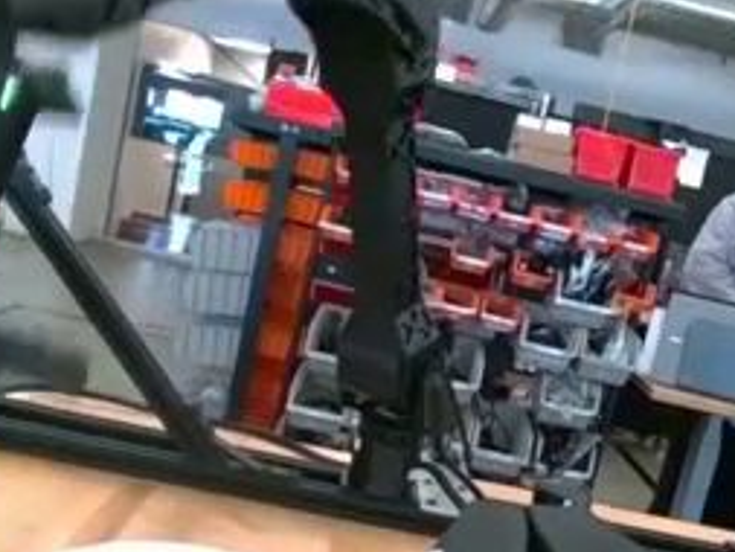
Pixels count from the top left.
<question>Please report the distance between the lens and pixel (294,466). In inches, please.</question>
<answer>About 30.7 inches.</answer>
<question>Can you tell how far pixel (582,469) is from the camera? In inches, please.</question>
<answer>The camera is 89.0 inches from pixel (582,469).</answer>
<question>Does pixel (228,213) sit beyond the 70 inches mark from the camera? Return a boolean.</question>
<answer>True</answer>
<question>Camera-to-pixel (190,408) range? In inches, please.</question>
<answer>Close to 29.6 inches.</answer>
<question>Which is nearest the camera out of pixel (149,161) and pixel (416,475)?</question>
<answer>Pixel (416,475) is closer to the camera.</answer>
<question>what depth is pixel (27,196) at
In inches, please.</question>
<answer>I'd say 28.0 inches.</answer>
